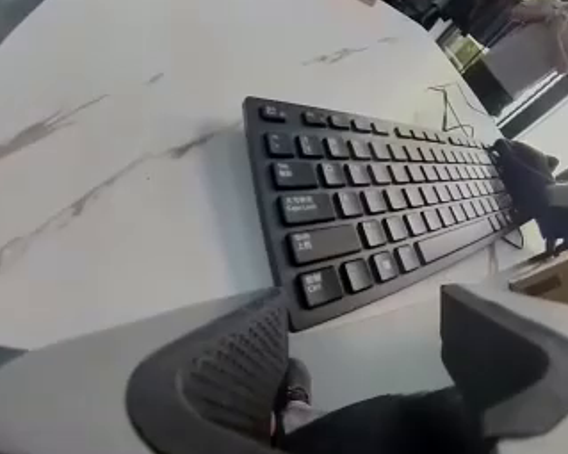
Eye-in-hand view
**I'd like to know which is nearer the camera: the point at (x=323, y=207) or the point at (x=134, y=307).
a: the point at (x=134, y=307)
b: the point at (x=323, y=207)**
a

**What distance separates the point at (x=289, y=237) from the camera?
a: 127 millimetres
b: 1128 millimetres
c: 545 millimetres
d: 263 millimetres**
a

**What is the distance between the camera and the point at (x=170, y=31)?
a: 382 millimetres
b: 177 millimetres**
b

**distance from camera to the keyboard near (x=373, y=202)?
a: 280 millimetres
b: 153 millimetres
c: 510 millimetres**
b

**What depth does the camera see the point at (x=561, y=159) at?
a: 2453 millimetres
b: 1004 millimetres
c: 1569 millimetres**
c

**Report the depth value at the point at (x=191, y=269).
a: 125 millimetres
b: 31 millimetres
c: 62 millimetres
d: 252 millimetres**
a

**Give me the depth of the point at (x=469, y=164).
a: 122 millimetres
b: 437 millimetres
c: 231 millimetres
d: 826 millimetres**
c

